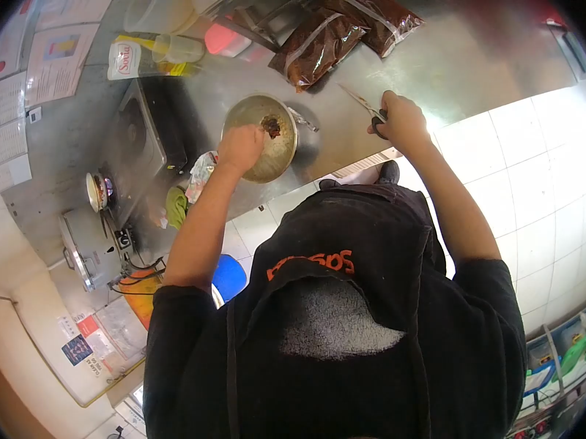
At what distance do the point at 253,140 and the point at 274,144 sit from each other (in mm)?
114

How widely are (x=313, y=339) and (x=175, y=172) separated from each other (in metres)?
0.69

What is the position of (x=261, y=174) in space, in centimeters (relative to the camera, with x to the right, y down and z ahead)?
(-7.1, -10.2, 49.8)

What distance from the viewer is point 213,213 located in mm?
358

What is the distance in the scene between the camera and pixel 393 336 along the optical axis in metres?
0.16

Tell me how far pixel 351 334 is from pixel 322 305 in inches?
1.75

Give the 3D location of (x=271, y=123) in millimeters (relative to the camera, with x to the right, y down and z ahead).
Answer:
(-51, -231, 504)

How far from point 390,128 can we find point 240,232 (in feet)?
5.14

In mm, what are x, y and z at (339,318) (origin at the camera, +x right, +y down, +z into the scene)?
(45, 94, 196)

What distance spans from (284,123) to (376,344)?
472mm

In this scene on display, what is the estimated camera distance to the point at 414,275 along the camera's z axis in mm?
178

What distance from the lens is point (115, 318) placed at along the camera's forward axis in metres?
1.97

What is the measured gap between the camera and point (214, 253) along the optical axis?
0.36 metres

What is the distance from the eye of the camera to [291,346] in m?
0.18

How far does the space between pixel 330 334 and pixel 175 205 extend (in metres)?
0.69

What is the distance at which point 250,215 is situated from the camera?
5.396 feet

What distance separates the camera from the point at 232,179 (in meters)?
0.38

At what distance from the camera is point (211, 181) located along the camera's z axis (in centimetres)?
38.2
